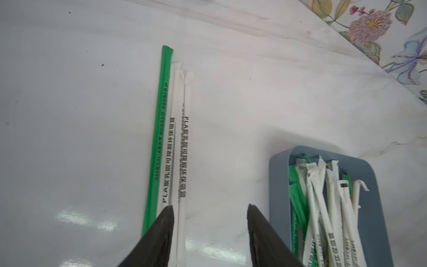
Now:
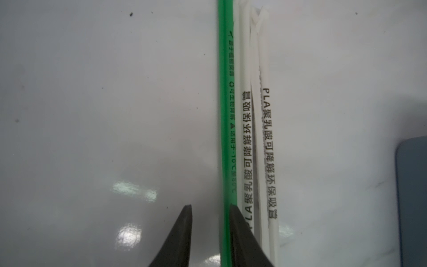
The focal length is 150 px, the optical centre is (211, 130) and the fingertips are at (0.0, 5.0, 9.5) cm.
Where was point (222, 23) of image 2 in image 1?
[161, 77]
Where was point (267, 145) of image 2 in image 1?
[183, 151]
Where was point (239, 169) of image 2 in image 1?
[162, 164]
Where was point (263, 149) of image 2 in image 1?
[180, 153]
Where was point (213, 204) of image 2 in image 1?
[141, 186]
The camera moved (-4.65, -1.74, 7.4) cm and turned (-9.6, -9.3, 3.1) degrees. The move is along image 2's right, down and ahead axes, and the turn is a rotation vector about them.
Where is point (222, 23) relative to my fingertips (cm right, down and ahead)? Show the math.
Same point in image 1: (161, 77)
Lens distortion: small
With the camera's turn undone = (161, 77) rotated by (9.6, 9.3, -3.1) degrees = (181, 52)
Disparity in x = 181 - 222 = -41 px
Pixels from centre = 181 - 211 = -30 px
Depth = (focal length · move right - pixels from centre · move ahead) / disparity = (150 · (-4.65) - (-30) · 7.4) / (-41) = (-697.5 - (-222)) / (-41) = -475.5 / (-41) = 11.6 cm
Right of the camera ≈ 0.8 cm
Down from the camera ≈ -7.8 cm
From the fingertips = (right, down, depth) - fingertips = (0.8, -7.8, 11.6) - (0.0, 5.0, 9.5) = (0.8, -12.8, 2.1) cm
Between the fingers? no
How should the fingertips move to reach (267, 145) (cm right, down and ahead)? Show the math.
Same point in image 1: (183, 151)
Lens distortion: small
With the camera's turn undone = (183, 151) rotated by (9.6, 9.3, -3.1) degrees = (208, 126)
Disparity in x = 208 - 267 = -59 px
Pixels from centre = 208 - 211 = -3 px
Depth = (focal length · move right - pixels from centre · move ahead) / disparity = (150 · (-4.65) - (-3) · 7.4) / (-59) = (-697.5 - (-22.2)) / (-59) = -675.3 / (-59) = 11.4 cm
Right of the camera = (x - centre x) · depth / focal length = (267 - 211) · 11.4 / 150 = 4.3 cm
Down from the camera = (y - centre y) · depth / focal length = (145 - 130) · 11.4 / 150 = 1.1 cm
From the fingertips = (right, down, depth) - fingertips = (4.3, 1.1, 11.4) - (0.0, 5.0, 9.5) = (4.3, -3.9, 1.9) cm
Between the fingers? no
